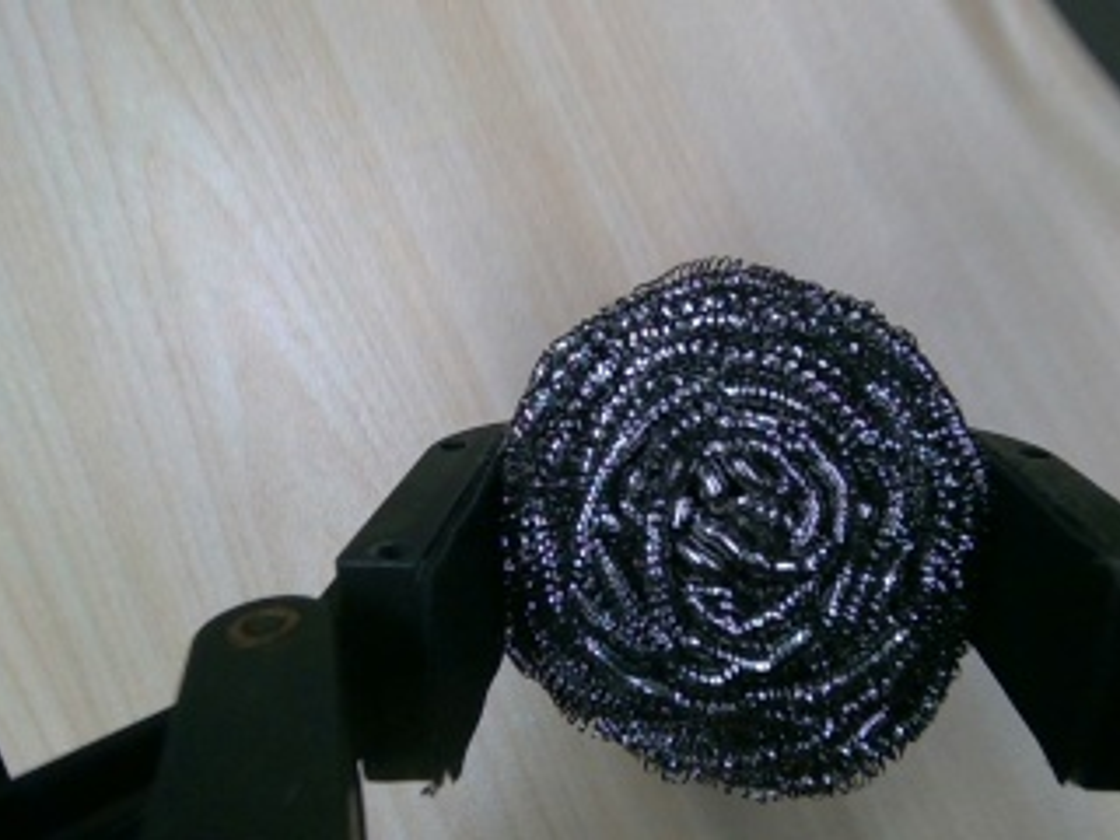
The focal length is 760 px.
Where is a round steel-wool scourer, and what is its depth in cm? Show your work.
Pixel: (747, 484)
Edge pixels: (704, 778), (773, 272)
Size in pixels = √((773 - 704)² + (778 - 272)²) = 511 px
Actual size ≈ 5.5 cm
Depth = focal length × actual size / size in pixels = 760 × 5.5 / 511 = 8.2 cm
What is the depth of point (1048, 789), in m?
0.141
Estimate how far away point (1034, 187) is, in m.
0.145
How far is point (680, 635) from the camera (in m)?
0.080
